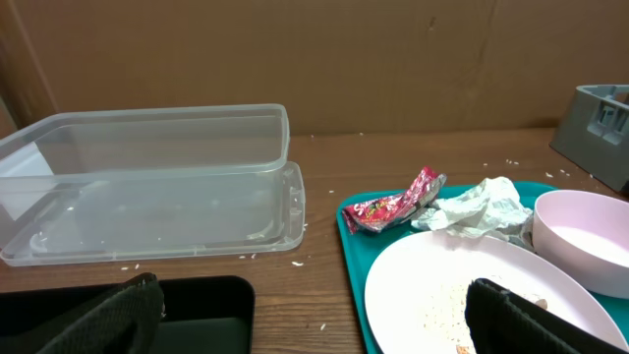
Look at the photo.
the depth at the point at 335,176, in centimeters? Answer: 48.1 centimeters
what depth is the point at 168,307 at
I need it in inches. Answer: 10.3 inches
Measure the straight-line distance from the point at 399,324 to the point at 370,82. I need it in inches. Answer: 16.9 inches
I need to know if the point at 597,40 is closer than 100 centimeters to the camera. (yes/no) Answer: yes
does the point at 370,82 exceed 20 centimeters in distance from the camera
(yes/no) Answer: yes
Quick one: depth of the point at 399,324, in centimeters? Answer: 25.6 centimeters
